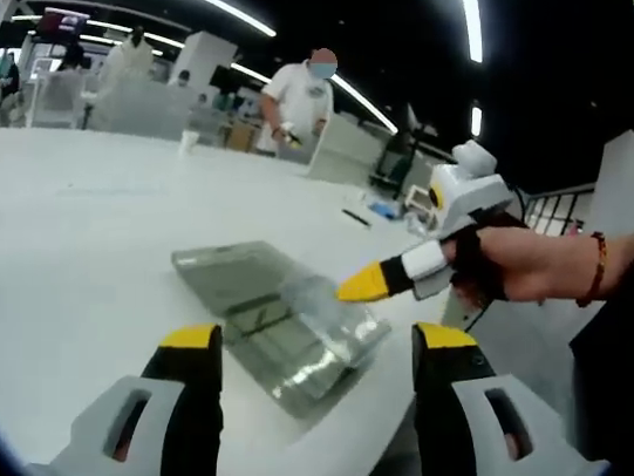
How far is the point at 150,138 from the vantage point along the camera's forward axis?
2.689ft

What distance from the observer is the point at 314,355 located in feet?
0.862

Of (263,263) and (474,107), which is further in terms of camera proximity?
(474,107)

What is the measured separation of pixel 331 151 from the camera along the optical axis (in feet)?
4.256

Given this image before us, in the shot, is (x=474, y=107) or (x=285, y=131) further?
(x=474, y=107)

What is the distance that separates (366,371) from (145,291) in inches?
10.80

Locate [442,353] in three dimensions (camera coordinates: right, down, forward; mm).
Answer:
(48, 45, 79)

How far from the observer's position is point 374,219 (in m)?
1.001

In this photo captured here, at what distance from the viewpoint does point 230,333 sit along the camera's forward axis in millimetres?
210

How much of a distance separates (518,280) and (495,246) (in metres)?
0.042

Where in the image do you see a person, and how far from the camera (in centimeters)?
(301, 107), 158.1 centimeters

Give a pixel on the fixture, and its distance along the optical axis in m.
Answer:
[286,341], 0.268 m

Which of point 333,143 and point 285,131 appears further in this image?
point 285,131

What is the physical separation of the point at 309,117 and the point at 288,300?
64.69 inches

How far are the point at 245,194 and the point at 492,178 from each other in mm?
606

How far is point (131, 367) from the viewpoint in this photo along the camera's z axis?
5.85 inches

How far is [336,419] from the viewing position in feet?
0.632

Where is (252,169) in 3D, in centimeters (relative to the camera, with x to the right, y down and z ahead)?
(-26.4, -27.9, 97.1)

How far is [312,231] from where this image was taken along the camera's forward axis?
2.010 ft
